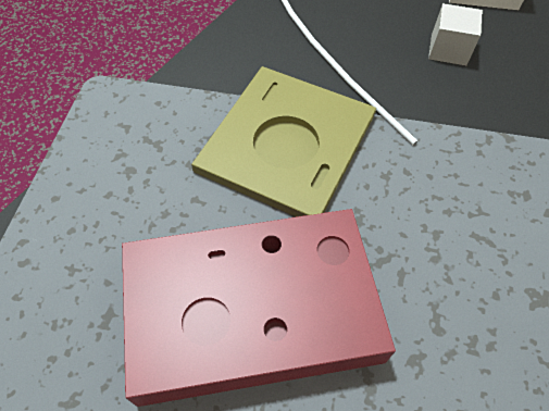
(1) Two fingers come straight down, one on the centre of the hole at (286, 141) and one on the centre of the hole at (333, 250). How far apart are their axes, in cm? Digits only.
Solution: 11
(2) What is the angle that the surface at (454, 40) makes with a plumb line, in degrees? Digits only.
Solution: 0
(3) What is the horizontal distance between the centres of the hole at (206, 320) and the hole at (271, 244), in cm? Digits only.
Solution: 6
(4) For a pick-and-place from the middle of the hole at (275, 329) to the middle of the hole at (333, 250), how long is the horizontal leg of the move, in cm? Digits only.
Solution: 6
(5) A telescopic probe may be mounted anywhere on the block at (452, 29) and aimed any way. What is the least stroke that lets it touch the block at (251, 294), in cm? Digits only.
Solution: 20
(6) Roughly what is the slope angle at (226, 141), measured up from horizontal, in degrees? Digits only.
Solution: 0
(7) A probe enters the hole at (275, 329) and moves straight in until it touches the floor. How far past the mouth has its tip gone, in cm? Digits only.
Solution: 1
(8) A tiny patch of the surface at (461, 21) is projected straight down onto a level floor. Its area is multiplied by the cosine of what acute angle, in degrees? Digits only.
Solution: 0
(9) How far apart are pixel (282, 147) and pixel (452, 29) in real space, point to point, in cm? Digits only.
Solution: 18
